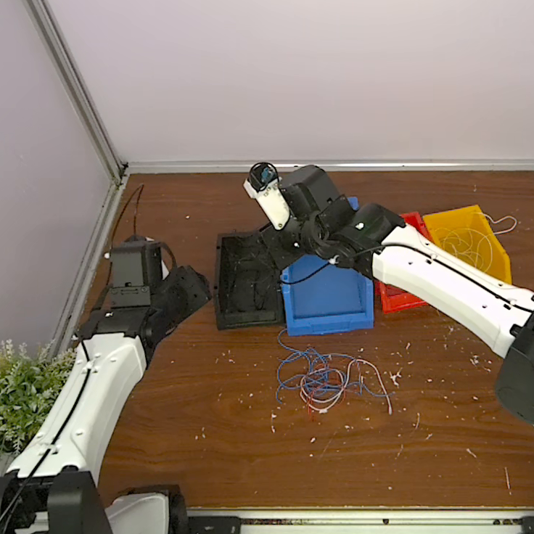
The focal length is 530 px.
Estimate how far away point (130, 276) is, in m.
0.659
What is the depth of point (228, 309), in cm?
99.7
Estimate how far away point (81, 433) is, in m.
0.464
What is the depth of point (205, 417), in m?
0.879
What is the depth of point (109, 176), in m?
1.259
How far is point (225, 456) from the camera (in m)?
0.834
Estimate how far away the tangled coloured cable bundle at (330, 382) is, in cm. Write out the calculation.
True size ≈ 10.2 cm
Endpoints: (320, 411), (341, 354)
Size in pixels = sqrt((341 - 320)^2 + (411 - 354)^2) = 61 px
Distance from the camera = focal length * true size / size in pixels = 530 * 10.2 / 61 = 88.6 cm
